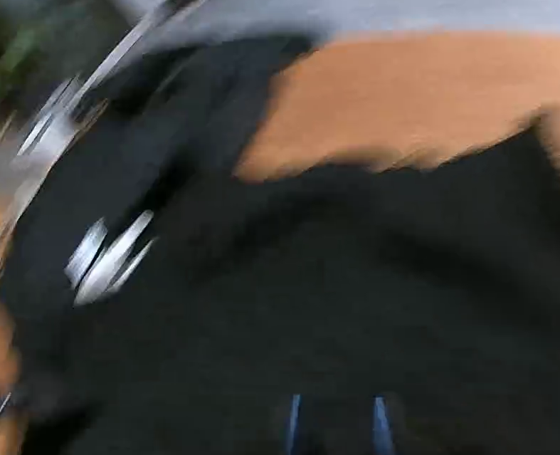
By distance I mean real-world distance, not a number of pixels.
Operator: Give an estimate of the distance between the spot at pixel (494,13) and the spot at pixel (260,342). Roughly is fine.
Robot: 125 centimeters
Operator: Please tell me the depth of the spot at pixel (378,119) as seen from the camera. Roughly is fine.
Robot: 34 centimeters
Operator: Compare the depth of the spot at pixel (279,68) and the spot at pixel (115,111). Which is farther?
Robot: The spot at pixel (115,111)
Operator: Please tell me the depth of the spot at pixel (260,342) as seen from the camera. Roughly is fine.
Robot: 24 centimeters
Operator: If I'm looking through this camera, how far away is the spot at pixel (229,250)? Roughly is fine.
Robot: 30 centimeters
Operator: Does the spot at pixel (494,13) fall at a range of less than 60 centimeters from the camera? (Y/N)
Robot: N
